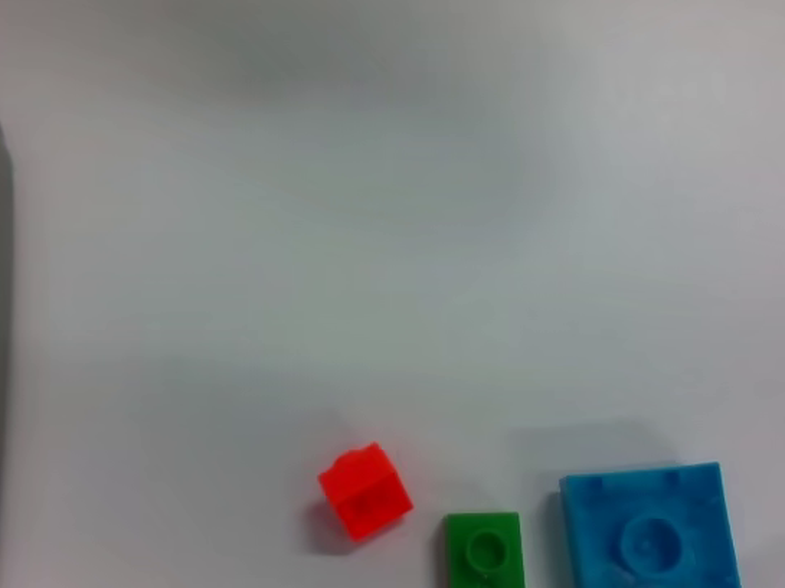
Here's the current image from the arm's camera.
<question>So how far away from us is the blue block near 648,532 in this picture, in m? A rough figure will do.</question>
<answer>~0.19 metres.</answer>
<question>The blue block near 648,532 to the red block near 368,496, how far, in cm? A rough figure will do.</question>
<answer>~6 centimetres.</answer>
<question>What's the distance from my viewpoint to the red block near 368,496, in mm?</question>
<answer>~188 millimetres.</answer>
